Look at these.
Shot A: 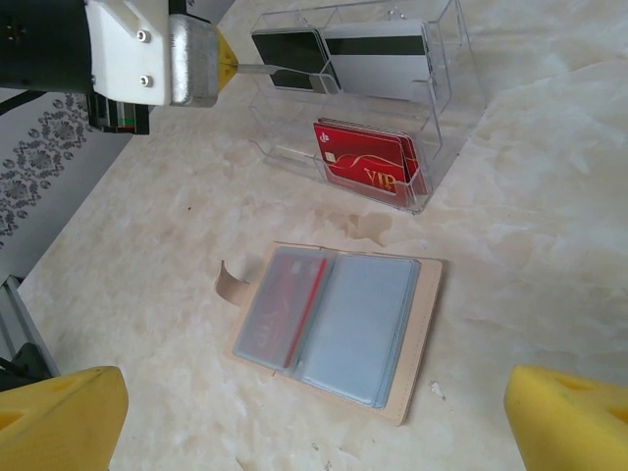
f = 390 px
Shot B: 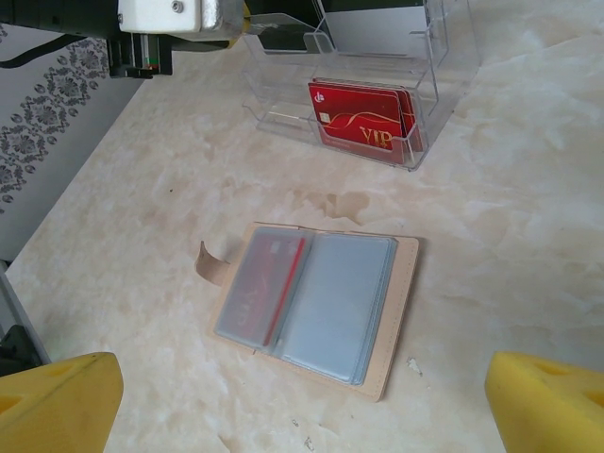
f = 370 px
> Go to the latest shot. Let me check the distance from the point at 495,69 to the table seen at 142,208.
roughly 394 mm
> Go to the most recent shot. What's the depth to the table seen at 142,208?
That's 451 mm.
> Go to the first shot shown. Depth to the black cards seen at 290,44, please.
It's roughly 319 mm from the lens.
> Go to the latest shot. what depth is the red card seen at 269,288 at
284 mm.
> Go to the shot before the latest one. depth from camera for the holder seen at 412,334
About 239 mm from the camera.
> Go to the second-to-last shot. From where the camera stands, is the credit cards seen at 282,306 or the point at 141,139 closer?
The credit cards seen at 282,306, I think.
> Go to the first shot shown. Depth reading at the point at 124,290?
The depth is 434 mm.
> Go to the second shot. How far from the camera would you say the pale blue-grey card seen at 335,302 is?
I'd say 250 mm.
